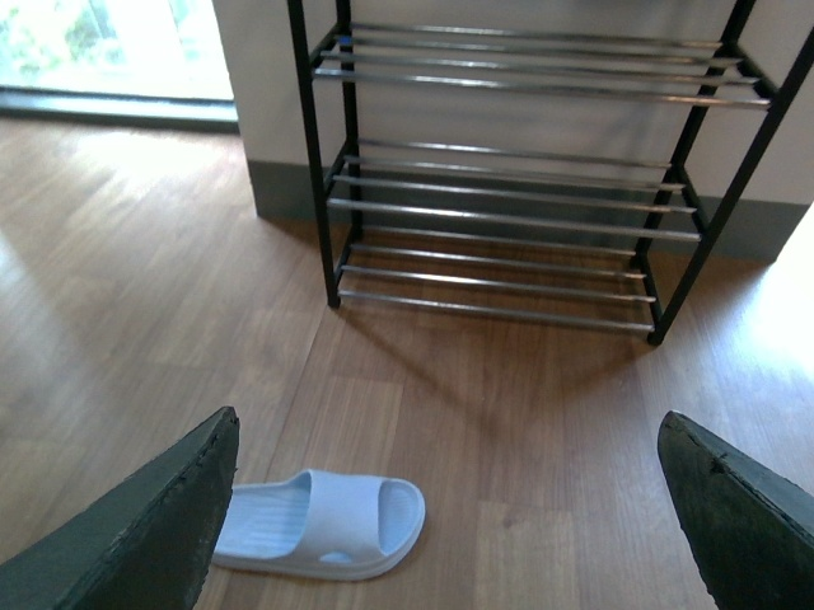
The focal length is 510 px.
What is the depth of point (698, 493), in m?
0.09
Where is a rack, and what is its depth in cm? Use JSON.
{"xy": [441, 254], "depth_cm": 89.2}
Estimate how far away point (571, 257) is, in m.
0.91
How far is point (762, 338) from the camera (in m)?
0.77
